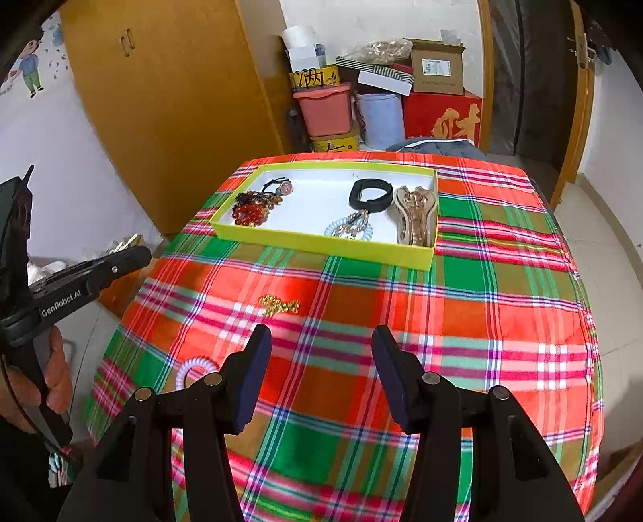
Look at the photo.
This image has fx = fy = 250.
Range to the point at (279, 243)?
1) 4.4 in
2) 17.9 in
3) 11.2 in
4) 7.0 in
3
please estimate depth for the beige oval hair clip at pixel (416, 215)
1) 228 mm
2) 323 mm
1
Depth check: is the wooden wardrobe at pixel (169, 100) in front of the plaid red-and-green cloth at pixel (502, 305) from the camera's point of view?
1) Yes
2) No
2
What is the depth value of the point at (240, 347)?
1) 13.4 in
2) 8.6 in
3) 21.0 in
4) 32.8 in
2
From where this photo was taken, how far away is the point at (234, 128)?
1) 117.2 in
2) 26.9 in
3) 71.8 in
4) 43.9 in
2
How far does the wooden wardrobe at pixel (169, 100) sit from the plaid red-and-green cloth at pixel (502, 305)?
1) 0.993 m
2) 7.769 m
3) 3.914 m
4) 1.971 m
1
